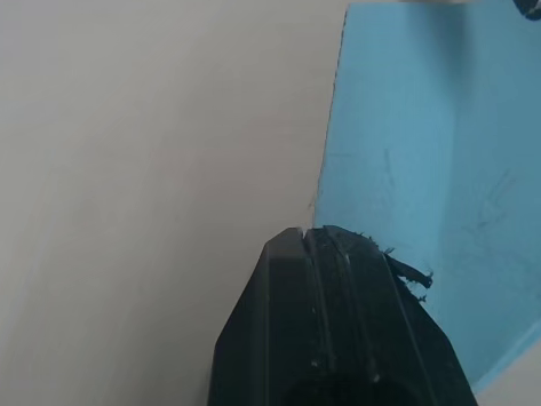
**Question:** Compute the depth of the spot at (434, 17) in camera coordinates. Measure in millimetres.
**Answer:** 130 millimetres

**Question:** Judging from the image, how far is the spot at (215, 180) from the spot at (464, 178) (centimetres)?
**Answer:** 6.0 centimetres

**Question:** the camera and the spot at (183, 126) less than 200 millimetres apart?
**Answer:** yes

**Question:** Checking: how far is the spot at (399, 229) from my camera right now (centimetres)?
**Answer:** 9.7 centimetres

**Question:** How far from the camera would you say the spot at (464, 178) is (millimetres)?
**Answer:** 104 millimetres

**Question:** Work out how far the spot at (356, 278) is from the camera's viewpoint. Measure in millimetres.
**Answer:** 68 millimetres

